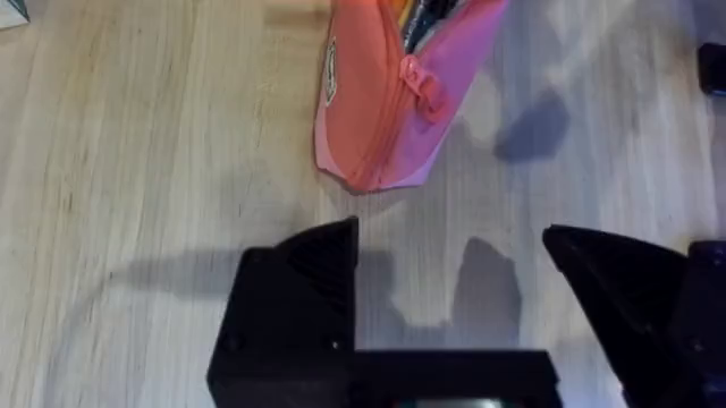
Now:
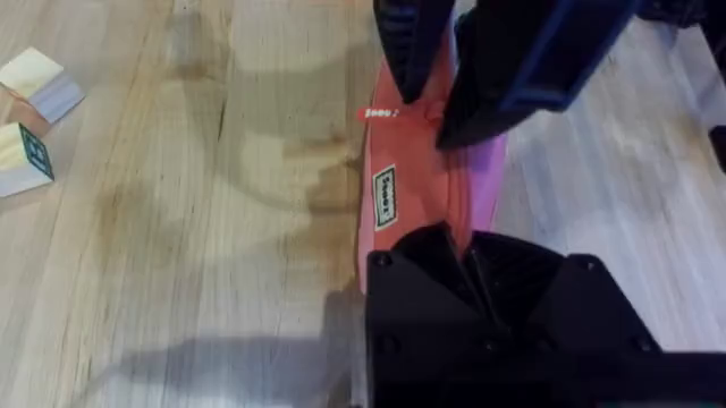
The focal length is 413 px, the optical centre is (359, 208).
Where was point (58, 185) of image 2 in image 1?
[34, 27]
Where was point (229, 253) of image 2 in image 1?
[205, 113]
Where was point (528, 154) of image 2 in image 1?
[511, 50]
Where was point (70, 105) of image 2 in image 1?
out of view
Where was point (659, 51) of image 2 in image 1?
out of view
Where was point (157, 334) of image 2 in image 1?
[133, 180]
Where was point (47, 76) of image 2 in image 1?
out of view
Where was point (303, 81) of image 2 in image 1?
out of view
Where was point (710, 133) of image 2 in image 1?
[698, 49]
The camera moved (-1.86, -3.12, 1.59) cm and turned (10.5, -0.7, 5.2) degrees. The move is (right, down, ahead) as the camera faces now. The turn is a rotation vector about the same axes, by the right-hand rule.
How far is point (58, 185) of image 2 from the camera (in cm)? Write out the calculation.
Match in image 1: (34, 27)
Lens distortion: small
With the camera's turn undone = (34, 27) rotated by (-10.5, 0.7, -5.2) degrees = (48, 140)
Disparity in y = 140 - 185 = -45 px
Pixels from centre = 140 - 208 = -68 px
Depth = (focal length × move down - pixels from centre × move ahead) / disparity = (413 × (-3.12) - (-68) × 1.59) / (-45) = (-1288.56 - (-108.12)) / (-45) = -1180.44 / (-45) = 26.2 cm
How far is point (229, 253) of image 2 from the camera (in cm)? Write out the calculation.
Match in image 1: (205, 113)
Lens distortion: small
With the camera's turn undone = (205, 113) rotated by (-10.5, 0.7, -5.2) degrees = (210, 204)
Disparity in y = 204 - 253 = -49 px
Pixels from centre = 204 - 208 = -4 px
Depth = (focal length × move down - pixels from centre × move ahead) / disparity = (413 × (-3.12) - (-4) × 1.59) / (-49) = (-1288.56 - (-6.36)) / (-49) = -1282.2 / (-49) = 26.2 cm
